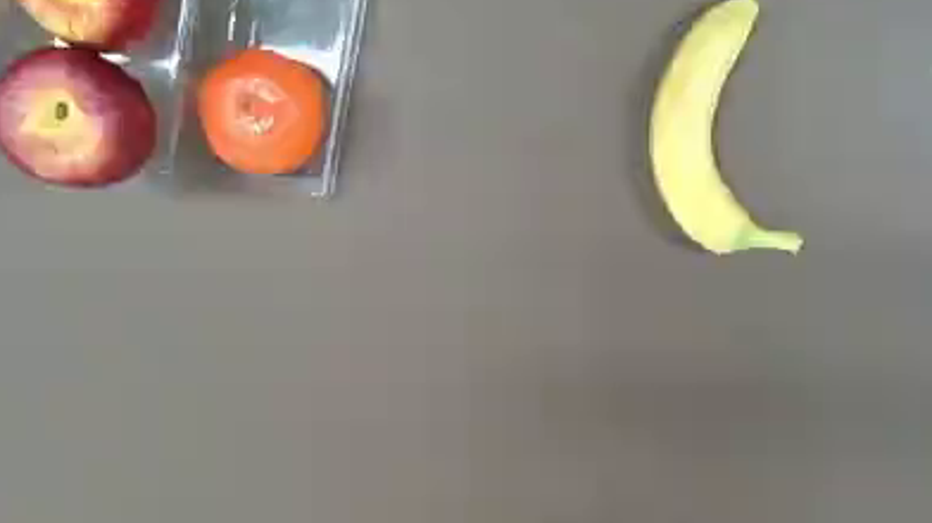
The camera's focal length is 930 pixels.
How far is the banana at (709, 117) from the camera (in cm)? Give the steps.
Real size ≈ 15.2 cm
Edge pixels: (691, 23), (735, 250)
Size in the image = √((735 - 691)² + (250 - 23)²) = 231 px
Distance from the camera = focal length × real size / size in the image = 930 × 15.2 / 231 = 61.2 cm
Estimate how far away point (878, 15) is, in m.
0.614
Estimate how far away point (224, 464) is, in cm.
66.6
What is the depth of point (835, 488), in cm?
67.6
